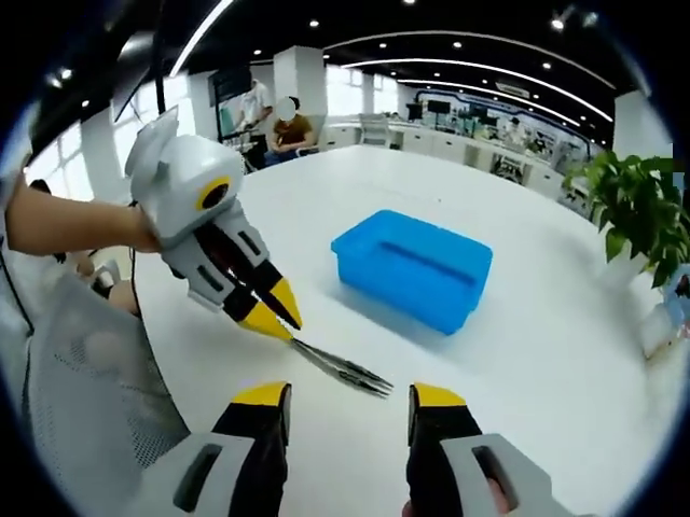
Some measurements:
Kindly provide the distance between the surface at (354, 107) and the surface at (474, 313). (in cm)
506.8 cm
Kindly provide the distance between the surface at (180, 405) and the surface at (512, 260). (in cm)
49.1 cm
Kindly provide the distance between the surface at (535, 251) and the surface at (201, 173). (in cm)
49.7 cm
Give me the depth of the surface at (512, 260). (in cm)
30.9 cm
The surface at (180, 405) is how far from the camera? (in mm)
148 mm
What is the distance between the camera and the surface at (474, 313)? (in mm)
234 mm
